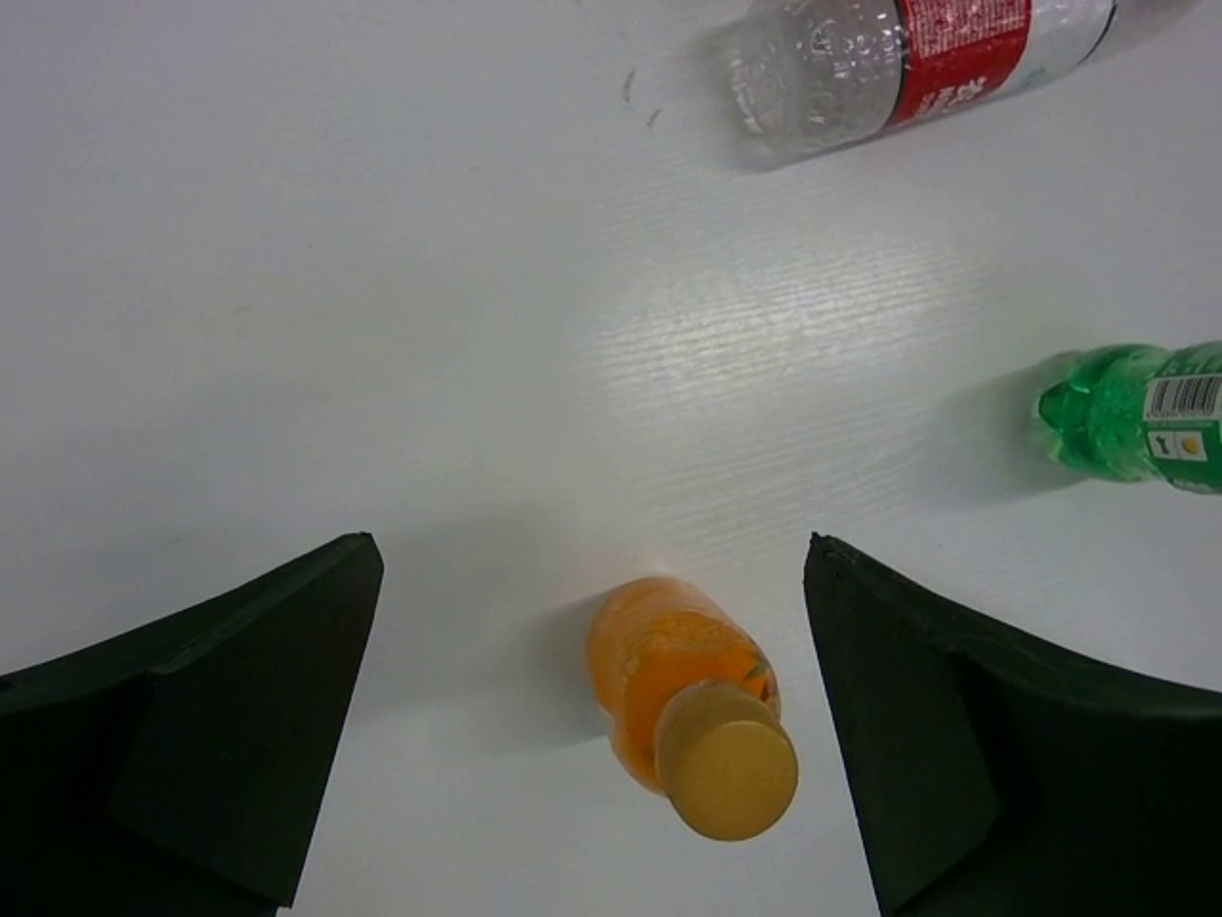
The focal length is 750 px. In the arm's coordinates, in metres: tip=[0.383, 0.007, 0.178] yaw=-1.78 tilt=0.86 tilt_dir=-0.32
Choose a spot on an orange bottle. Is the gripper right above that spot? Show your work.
Orange bottle: pixel (684, 686)
Spot straight below the gripper: (553, 498)
Offset right in the picture ≈ 0.038 m
Offset up in the picture ≈ -0.056 m
Picture right, in the arm's axes = (cos(yaw), sin(yaw)) = (cos(-1.78), sin(-1.78)) = (-0.208, -0.978)
Picture up, in the arm's axes = (-sin(yaw), cos(yaw)) = (0.978, -0.208)
Move = offset right × picture right + offset up × picture up = 0.038 × (-0.208, -0.978) + (-0.056) × (0.978, -0.208) = (-0.063, -0.026) m
Goal = tip + move = (0.383, 0.007) + (-0.063, -0.026) = (0.320, -0.019) m
Length of the move = √((-0.063)² + (-0.026)²) = 0.068 m
Lined up (within 0.02 m)? 0.068 ≥ 0.02, so no
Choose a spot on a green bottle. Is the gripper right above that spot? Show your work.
Green bottle: pixel (1131, 411)
Spot straight below the gripper: (553, 498)
Offset right in the picture ≈ 0.223 m
Offset up in the picture ≈ 0.032 m
Picture right, in the arm's axes = (cos(yaw), sin(yaw)) = (cos(-1.78), sin(-1.78)) = (-0.208, -0.978)
Picture up, in the arm's axes = (-sin(yaw), cos(yaw)) = (0.978, -0.208)
Move = offset right × picture right + offset up × picture up = 0.223 × (-0.208, -0.978) + 0.032 × (0.978, -0.208) = (-0.015, -0.225) m
Goal = tip + move = (0.383, 0.007) + (-0.015, -0.225) = (0.368, -0.218) m
Length of the move = √((-0.015)² + (-0.225)²) = 0.225 m
Lined up (within 0.02 m)? 0.225 ≥ 0.02, so no
